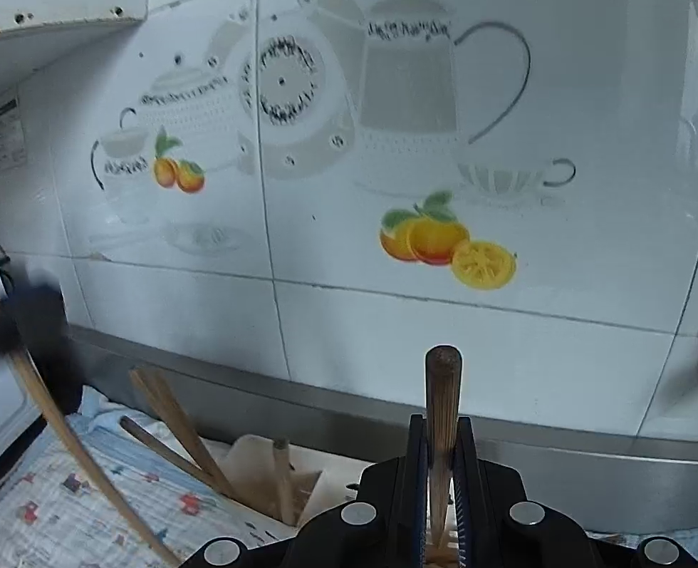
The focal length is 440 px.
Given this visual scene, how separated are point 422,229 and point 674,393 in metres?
0.245

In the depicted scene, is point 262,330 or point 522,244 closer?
point 522,244

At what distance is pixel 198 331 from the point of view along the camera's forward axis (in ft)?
1.462

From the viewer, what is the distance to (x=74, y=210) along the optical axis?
45.4 cm

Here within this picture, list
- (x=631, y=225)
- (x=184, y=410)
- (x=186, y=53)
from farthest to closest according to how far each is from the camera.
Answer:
(x=184, y=410) > (x=186, y=53) > (x=631, y=225)

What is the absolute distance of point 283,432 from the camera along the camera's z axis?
421mm

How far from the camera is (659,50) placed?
190 millimetres

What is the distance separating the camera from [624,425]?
0.304 metres

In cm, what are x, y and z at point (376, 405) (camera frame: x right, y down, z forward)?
(2.3, 10.9, 38.5)

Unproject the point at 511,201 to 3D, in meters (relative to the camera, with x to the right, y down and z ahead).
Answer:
(0.105, -0.056, 0.272)

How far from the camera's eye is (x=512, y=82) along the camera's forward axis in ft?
0.785

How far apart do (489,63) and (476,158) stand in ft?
0.212

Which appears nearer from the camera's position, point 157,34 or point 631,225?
point 631,225

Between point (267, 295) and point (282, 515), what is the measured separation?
0.631 ft

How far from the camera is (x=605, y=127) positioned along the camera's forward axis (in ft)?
0.744

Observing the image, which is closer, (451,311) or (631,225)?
(631,225)

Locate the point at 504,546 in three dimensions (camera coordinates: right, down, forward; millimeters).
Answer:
(27, 49, 67)

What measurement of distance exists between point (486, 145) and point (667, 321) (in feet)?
0.600

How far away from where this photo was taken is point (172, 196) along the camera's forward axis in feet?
1.251

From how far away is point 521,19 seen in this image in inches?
8.65

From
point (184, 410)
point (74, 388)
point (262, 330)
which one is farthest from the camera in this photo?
point (74, 388)

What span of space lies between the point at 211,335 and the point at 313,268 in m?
0.156

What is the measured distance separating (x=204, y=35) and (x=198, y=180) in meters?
0.125
